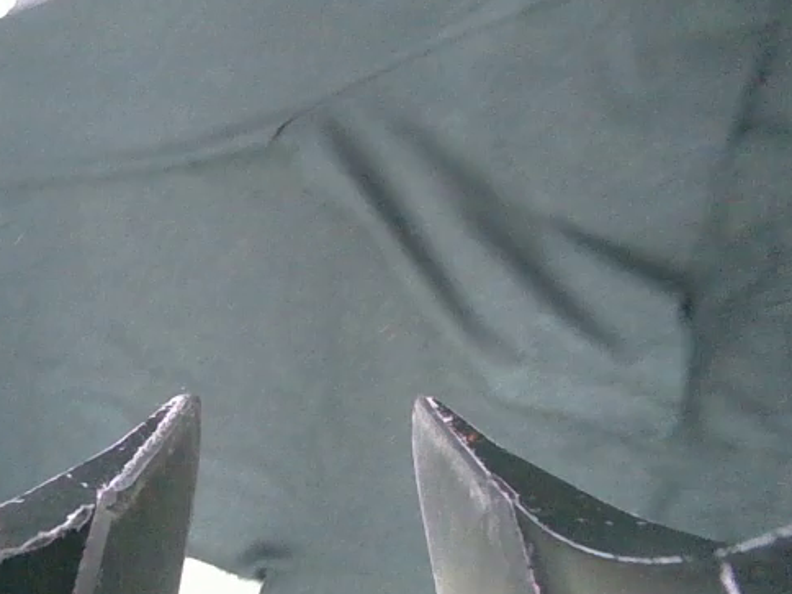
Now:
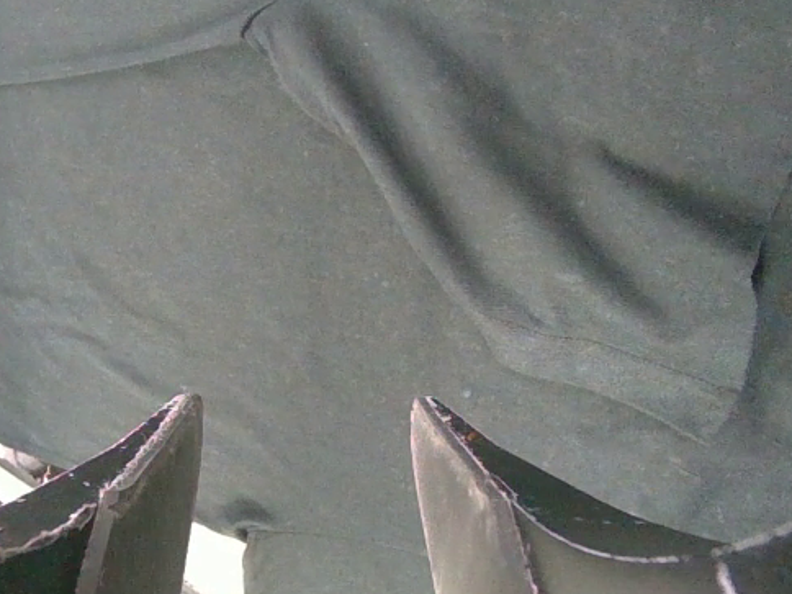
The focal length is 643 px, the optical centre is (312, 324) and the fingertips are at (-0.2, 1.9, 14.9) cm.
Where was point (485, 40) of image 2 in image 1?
[469, 143]
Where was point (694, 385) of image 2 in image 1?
[645, 401]
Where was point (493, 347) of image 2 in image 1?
[485, 382]
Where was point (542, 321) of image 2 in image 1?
[525, 356]
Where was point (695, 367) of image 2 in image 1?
[645, 386]
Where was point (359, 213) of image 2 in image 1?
[370, 278]
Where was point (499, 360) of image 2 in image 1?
[491, 394]
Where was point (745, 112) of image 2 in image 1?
[664, 193]
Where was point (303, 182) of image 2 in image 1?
[322, 255]
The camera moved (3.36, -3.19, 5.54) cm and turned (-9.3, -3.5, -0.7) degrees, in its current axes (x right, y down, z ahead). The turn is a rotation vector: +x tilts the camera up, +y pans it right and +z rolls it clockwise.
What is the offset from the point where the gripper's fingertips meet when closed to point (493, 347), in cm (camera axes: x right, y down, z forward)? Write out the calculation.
Same point in image 1: (485, 382)
Lens distortion: small
Without the rotation = (485, 382) rotated by (9.3, 3.5, 0.7) degrees = (528, 280)
Parallax in y = 280 - 347 = -67 px
Pixels from centre = 280 - 324 = -44 px
Depth = (focal length · move down - pixels from centre · move ahead) / parallax = (643 · (-3.19) - (-44) · 5.54) / (-67) = (-2051.17 - (-243.76)) / (-67) = -1807.41 / (-67) = 27.0 cm
Right of the camera = (x - centre x) · depth / focal length = (493 - 312) · 27.0 / 643 = 7.6 cm
Down from the camera = (y - centre y) · depth / focal length = (347 - 324) · 27.0 / 643 = 1.0 cm
From the fingertips = (right, down, depth) - fingertips = (7.6, 1.0, 27.0) - (-0.2, 1.9, 14.9) = (7.8, -0.9, 12.1) cm
Between the fingers? no
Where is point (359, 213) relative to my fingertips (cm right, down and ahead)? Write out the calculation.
Same point in image 1: (370, 278)
Lens distortion: small
Without the rotation = (370, 278) rotated by (9.3, 3.5, 0.7) degrees = (413, 171)
Parallax in x = 413 - 359 = 54 px
Pixels from centre = 413 - 312 = 101 px
Depth = (focal length · move right - pixels from centre · move ahead) / parallax = (643 · 3.36 - 101 · 5.54) / 54 = (2160.48 - 559.54) / 54 = 1600.94 / 54 = 29.6 cm
Right of the camera = (x - centre x) · depth / focal length = (359 - 312) · 29.6 / 643 = 2.2 cm
Down from the camera = (y - centre y) · depth / focal length = (213 - 324) · 29.6 / 643 = -5.1 cm
From the fingertips = (right, down, depth) - fingertips = (2.2, -5.1, 29.6) - (-0.2, 1.9, 14.9) = (2.4, -7.0, 14.7) cm
Between the fingers? no
